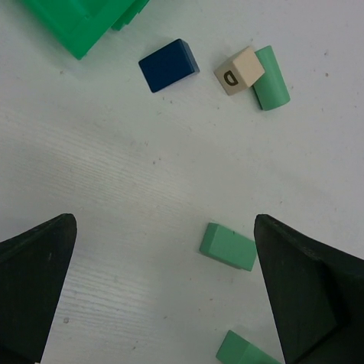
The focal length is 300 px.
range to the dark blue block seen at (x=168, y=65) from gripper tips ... 16 cm.
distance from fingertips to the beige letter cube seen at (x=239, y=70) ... 19 cm.
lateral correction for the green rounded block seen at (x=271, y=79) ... Right.
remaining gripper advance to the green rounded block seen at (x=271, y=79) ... 19 cm.
